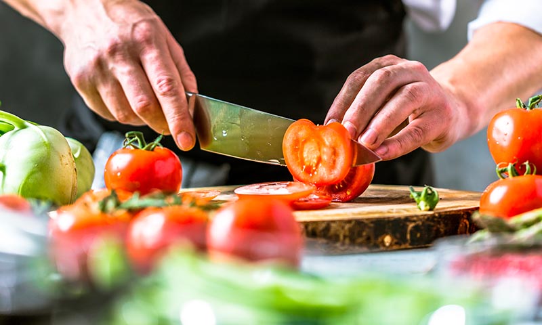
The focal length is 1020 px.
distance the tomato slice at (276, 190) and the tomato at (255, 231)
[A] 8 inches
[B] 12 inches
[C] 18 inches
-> B
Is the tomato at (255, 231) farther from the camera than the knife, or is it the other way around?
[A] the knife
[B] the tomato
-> A
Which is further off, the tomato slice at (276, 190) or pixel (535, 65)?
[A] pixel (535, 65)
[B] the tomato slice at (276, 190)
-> A
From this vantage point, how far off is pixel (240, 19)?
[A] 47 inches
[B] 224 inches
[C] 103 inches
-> A
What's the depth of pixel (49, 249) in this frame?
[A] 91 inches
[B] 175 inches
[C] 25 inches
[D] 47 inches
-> C
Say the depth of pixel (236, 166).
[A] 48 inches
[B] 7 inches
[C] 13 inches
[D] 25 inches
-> A
